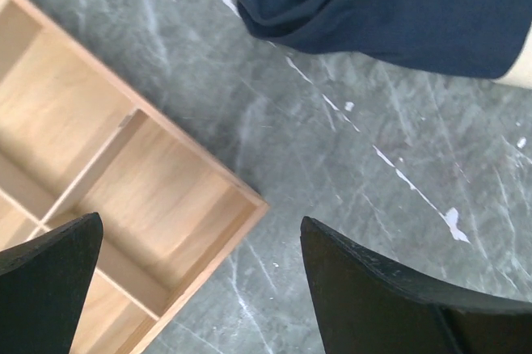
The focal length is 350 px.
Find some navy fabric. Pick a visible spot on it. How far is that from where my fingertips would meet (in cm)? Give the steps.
Where the fingertips would meet: pixel (199, 223), depth ≈ 14.9 cm
Navy fabric: pixel (445, 30), depth ≈ 24.4 cm
Ahead = object depth - fingertip depth = 24.4 - 14.9 = 9.5 cm
Right of the fingertips ≈ 16.9 cm
Down from the fingertips ≈ -12.5 cm
Distance = sqrt(ahead^2 + right^2 + down^2) = sqrt(9.5^2 + 16.9^2 + (-12.5)^2) = 23.1 cm
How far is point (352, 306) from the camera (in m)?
0.094
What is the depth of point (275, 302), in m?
0.297
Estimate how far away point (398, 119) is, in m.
0.278
